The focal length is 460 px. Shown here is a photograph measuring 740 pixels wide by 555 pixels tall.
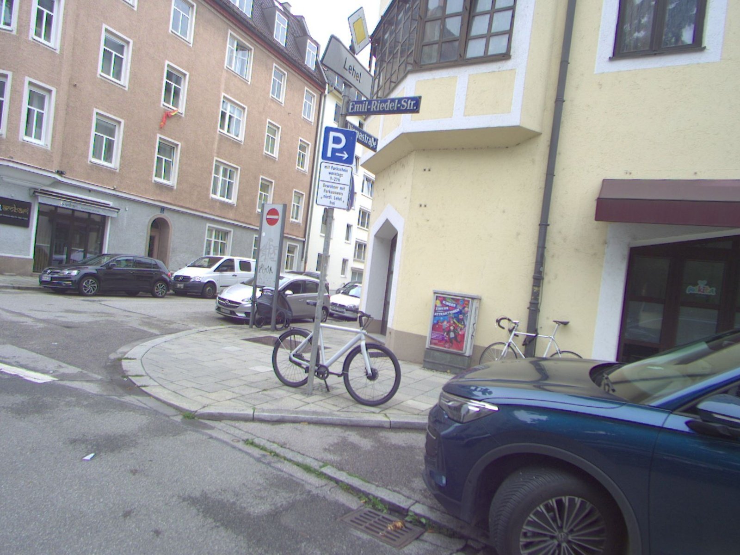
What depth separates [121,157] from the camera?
19.6m

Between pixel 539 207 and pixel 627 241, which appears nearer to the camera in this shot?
pixel 627 241

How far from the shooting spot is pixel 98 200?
18.8 metres

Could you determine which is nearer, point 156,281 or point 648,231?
point 648,231

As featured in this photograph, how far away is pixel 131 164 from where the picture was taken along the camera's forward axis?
65.5 ft

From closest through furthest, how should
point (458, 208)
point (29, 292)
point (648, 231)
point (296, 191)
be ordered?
1. point (648, 231)
2. point (458, 208)
3. point (29, 292)
4. point (296, 191)

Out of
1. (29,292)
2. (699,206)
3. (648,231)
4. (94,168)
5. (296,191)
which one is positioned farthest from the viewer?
(296,191)

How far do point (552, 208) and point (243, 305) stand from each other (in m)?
7.99

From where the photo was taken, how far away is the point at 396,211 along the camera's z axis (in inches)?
369

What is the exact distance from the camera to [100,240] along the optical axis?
755 inches

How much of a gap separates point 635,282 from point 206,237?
2128 cm

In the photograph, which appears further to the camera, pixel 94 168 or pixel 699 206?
pixel 94 168

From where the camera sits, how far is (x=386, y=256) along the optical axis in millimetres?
10740

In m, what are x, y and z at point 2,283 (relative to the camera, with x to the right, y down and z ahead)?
(-11.56, 0.18, 13.83)

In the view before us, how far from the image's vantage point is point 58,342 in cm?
715

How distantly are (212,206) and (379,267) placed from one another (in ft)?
54.5

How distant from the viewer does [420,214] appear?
8556 mm

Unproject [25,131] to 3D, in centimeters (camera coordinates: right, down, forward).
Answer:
(-1232, -501, 1590)

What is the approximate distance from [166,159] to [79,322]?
14.6 m

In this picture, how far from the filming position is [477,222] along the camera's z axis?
8089mm

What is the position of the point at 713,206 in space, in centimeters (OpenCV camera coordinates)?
(431, -85, 596)

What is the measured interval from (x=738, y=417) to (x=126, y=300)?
584 inches

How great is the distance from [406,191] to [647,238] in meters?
4.08
